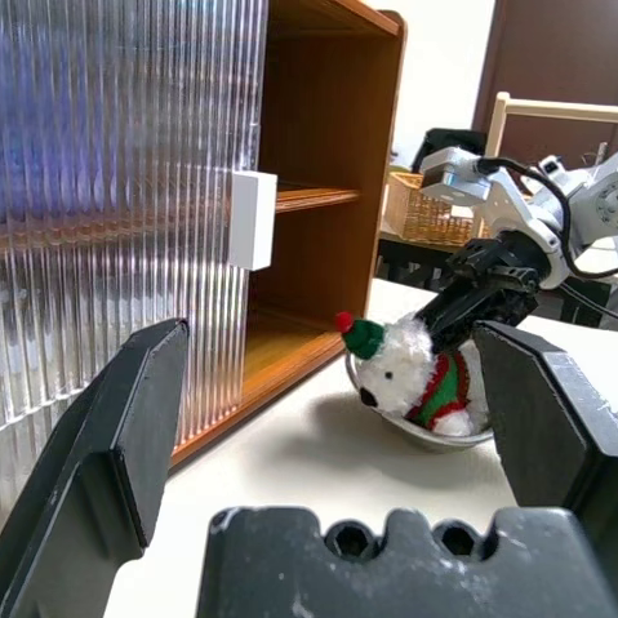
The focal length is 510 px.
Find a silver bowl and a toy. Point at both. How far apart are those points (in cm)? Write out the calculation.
Silver bowl: pixel (441, 444), depth ~ 38.0 cm
Toy: pixel (430, 387), depth ~ 38.6 cm
Offset across the image ~ 4.3 cm
Depth offset = 38.6 - 38.0 = 0.6 cm
Straight-line distance = sqrt(offset across the image**2 + depth offset**2) = sqrt(4.3**2 + 0.6**2) = 4.3 cm
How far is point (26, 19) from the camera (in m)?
0.182
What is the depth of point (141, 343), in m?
0.089
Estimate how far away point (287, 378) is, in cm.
45.6
